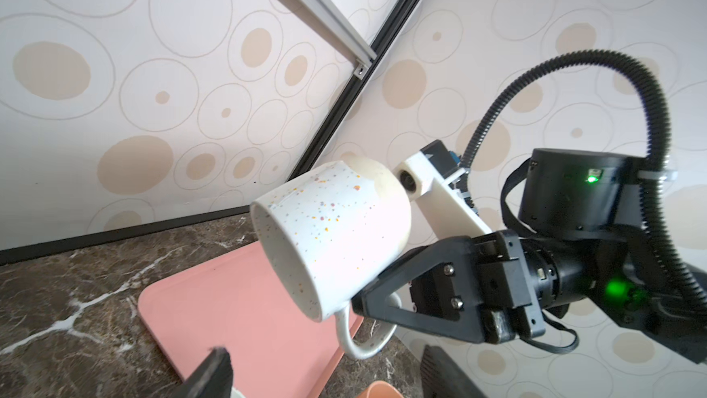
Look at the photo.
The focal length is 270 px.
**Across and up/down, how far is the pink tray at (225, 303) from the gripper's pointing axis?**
left 16.0 centimeters, down 24.1 centimeters

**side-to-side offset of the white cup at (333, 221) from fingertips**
right 0.6 centimeters

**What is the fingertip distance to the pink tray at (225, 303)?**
approximately 39.4 centimeters

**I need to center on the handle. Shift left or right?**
right

